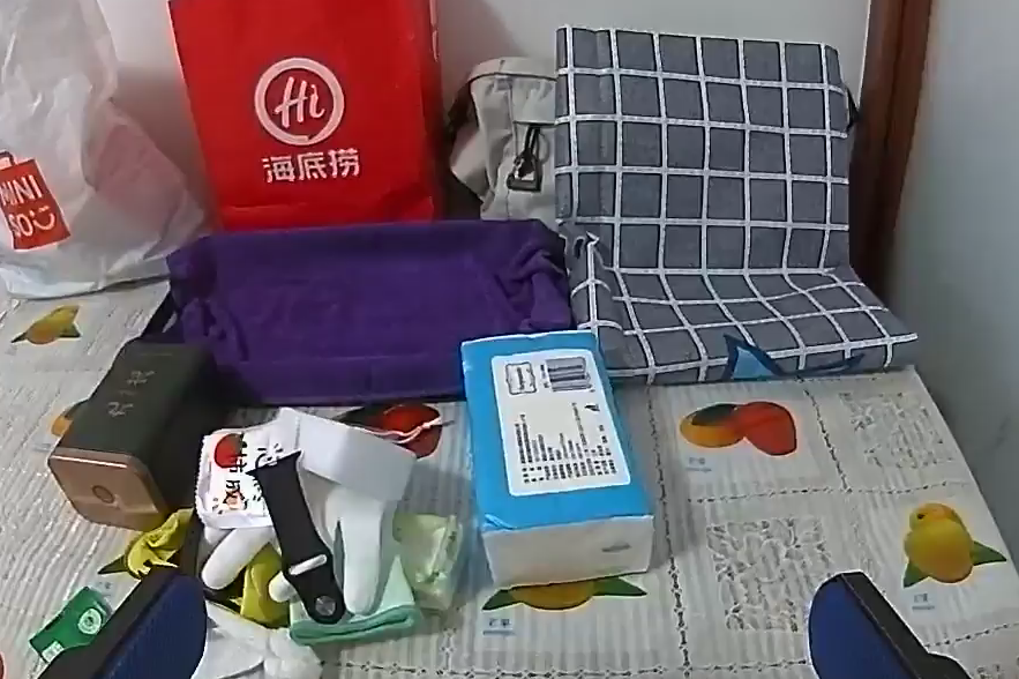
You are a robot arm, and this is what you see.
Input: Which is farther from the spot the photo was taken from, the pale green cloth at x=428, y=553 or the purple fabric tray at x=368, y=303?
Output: purple fabric tray
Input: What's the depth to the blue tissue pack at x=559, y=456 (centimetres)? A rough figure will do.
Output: 38
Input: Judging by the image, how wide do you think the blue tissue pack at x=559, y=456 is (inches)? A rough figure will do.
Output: 3
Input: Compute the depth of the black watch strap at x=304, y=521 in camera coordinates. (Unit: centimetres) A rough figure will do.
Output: 35
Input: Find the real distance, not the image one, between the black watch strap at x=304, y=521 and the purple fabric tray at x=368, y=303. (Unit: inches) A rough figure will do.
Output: 11
